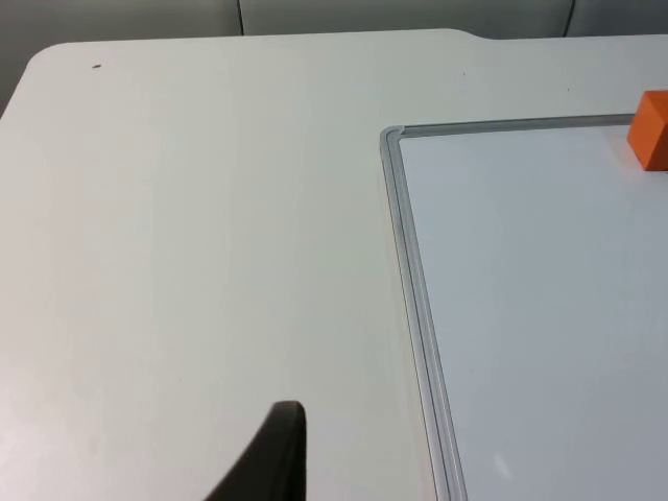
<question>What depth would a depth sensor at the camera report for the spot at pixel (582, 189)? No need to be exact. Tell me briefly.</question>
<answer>About 55 cm.</answer>
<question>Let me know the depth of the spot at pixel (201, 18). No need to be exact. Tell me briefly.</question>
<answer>Estimated at 78 cm.</answer>
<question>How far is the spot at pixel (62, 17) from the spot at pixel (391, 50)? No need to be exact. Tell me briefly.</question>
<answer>It's about 39 cm.</answer>
